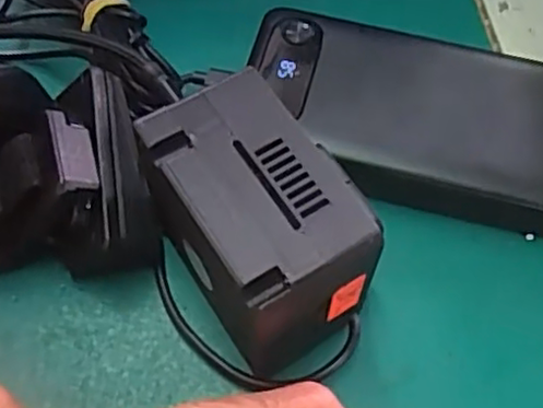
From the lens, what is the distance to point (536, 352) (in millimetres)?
263

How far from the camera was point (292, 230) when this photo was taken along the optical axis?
0.205 meters

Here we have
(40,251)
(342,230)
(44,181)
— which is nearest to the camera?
(342,230)

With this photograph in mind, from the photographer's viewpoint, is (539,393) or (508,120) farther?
(508,120)

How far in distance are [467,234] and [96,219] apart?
0.470ft

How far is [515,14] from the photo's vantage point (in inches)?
13.71

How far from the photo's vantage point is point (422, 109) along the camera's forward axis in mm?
287

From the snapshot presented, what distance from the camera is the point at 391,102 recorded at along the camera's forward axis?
0.287 metres

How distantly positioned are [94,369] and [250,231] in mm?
91

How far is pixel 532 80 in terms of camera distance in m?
0.295

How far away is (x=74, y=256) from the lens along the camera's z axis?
26.4cm

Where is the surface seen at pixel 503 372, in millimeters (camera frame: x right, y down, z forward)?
(84, 61, 257)

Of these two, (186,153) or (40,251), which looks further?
(40,251)

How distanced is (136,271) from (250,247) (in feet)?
0.278

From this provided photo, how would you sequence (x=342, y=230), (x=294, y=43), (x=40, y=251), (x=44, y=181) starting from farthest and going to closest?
(x=294, y=43), (x=40, y=251), (x=44, y=181), (x=342, y=230)

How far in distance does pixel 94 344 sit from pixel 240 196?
90 mm

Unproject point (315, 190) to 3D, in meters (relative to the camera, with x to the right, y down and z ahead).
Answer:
(0.013, -0.004, 0.210)

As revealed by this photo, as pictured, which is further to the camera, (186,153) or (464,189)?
(464,189)

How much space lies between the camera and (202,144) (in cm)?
21.8

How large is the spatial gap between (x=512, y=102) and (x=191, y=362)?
0.162 metres

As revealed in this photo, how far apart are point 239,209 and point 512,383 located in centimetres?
12.4

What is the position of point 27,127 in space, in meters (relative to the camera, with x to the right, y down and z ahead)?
(-0.084, -0.026, 0.250)

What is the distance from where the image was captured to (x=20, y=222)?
0.808ft
